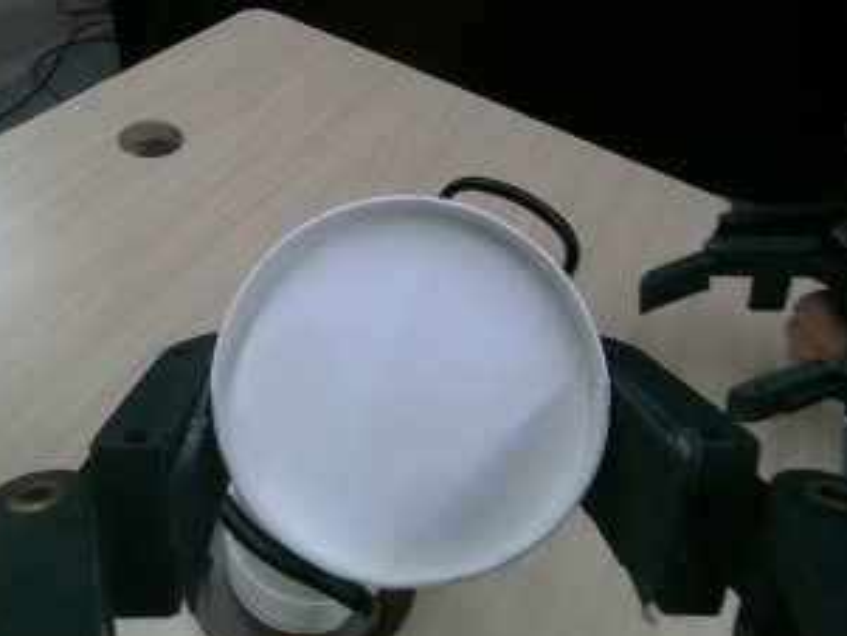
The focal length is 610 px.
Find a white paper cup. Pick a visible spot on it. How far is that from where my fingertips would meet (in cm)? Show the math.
Where the fingertips would meet: at (390, 378), depth ≈ 11.4 cm
White paper cup: at (412, 386), depth ≈ 8.5 cm
Ahead = object depth − fingertip depth = 8.5 − 11.4 = -2.9 cm
Right of the fingertips ≈ 0.1 cm
Down from the fingertips ≈ -0.1 cm
Distance = √(ahead² + right² + down²) = √((-2.9)² + 0.1² + (-0.1)²) = 2.9 cm
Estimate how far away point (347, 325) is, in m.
0.085
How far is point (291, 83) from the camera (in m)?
0.543
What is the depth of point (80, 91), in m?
1.684
